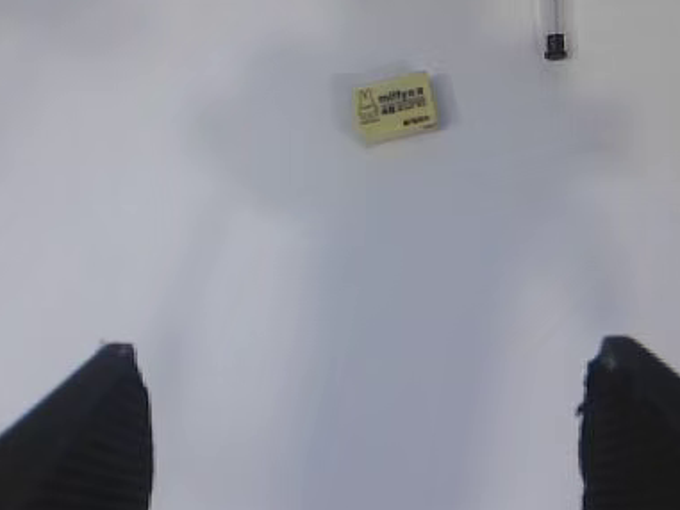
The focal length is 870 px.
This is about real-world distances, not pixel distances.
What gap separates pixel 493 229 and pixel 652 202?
0.200 feet

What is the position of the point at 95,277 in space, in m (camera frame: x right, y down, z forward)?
(-0.097, 0.009, 0.355)

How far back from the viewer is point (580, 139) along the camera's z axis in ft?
1.104

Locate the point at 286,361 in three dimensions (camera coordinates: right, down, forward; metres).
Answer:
(-0.020, 0.041, 0.343)

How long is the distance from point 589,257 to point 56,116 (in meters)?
0.222

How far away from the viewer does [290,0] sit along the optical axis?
1.167ft

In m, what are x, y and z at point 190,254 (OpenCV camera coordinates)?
(-0.059, -0.001, 0.351)

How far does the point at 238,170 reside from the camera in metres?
0.352

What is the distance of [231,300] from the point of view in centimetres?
34.7

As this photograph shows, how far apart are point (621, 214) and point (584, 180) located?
1.9cm

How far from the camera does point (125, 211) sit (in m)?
0.356

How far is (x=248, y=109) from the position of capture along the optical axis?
35.4cm

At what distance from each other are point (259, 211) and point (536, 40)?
0.130 metres

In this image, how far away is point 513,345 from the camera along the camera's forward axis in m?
0.332

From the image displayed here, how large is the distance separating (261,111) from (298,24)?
0.130 feet

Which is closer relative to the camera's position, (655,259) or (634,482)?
(634,482)

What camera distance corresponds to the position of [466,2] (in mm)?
347

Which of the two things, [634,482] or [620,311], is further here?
[620,311]

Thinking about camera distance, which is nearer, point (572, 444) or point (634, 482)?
point (634, 482)

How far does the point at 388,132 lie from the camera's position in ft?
1.095

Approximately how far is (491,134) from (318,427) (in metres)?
0.131
